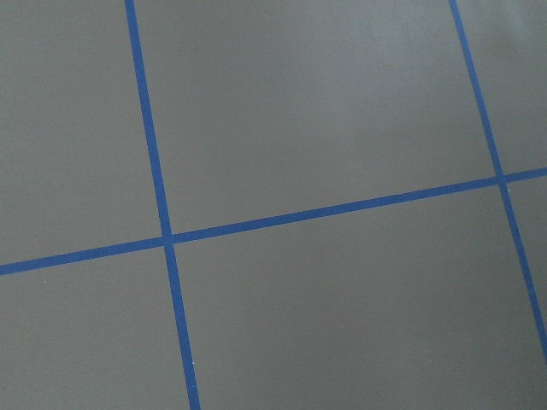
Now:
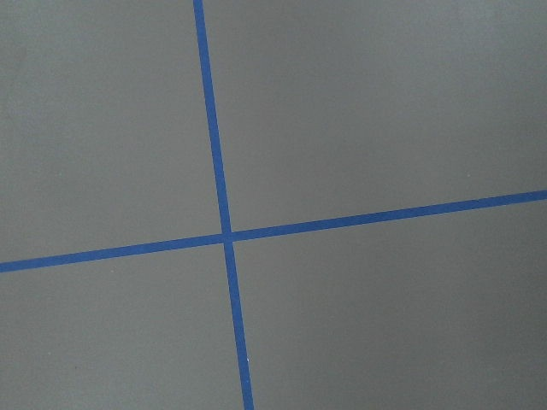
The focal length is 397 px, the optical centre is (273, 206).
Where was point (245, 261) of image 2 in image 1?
[187, 263]
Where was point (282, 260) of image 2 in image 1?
[224, 260]
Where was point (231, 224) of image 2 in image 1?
[171, 226]
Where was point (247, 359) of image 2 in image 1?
[192, 363]
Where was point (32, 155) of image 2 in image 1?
out of view
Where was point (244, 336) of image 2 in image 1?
[188, 340]
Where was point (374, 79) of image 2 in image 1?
[302, 88]
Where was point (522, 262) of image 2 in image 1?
[444, 249]
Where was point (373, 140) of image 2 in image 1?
[304, 143]
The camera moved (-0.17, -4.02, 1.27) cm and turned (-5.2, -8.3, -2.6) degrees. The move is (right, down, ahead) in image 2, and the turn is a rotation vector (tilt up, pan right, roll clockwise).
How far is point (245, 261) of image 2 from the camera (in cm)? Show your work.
In image 1: (187, 263)
Lens distortion: small
Corrected for the turn = (187, 263) rotated by (5.2, 8.3, 2.6) degrees = (245, 223)
Shift in y = 223 - 261 = -38 px
Pixels from centre = 223 - 206 = 17 px
Depth = (focal length * move down - pixels from centre * move ahead) / shift = (397 * (-4.02) - 17 * 1.27) / (-38) = (-1595.94 - 21.59) / (-38) = -1617.53 / (-38) = 42.6 cm
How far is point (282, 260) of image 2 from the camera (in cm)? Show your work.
In image 1: (224, 260)
Lens distortion: small
Corrected for the turn = (224, 260) rotated by (5.2, 8.3, 2.6) degrees = (280, 222)
Shift in y = 222 - 260 = -38 px
Pixels from centre = 222 - 206 = 16 px
Depth = (focal length * move down - pixels from centre * move ahead) / shift = (397 * (-4.02) - 16 * 1.27) / (-38) = (-1595.94 - 20.32) / (-38) = -1616.26 / (-38) = 42.5 cm
